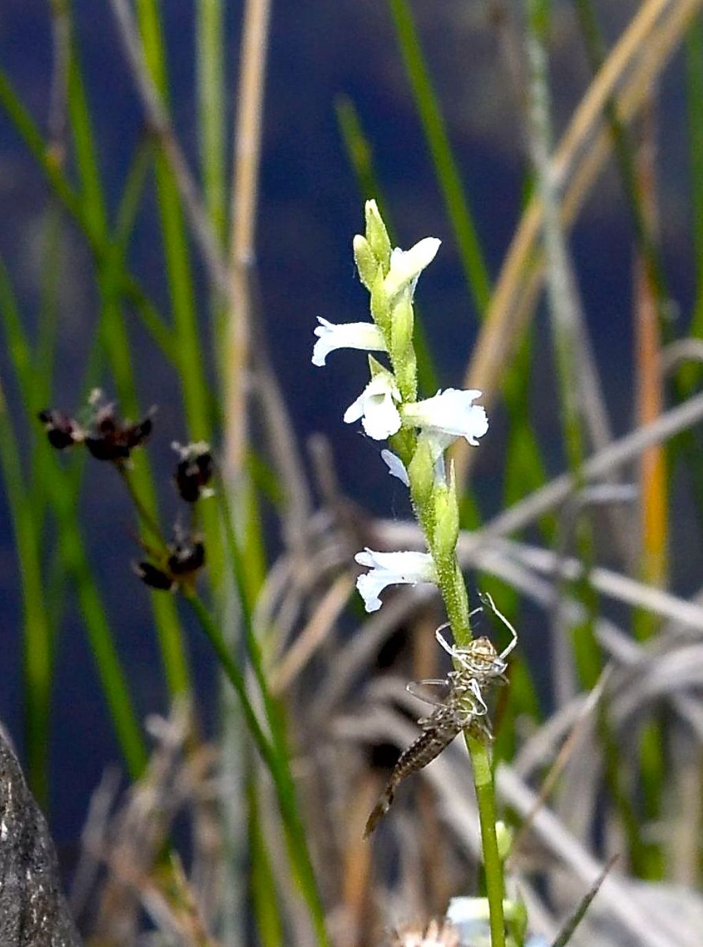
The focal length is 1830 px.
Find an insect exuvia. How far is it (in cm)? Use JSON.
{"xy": [448, 709], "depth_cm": 18.2}
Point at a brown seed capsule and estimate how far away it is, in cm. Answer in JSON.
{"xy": [115, 435], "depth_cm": 22.4}
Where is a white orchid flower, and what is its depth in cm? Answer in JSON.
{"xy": [448, 417], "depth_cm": 16.9}
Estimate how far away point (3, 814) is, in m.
0.19
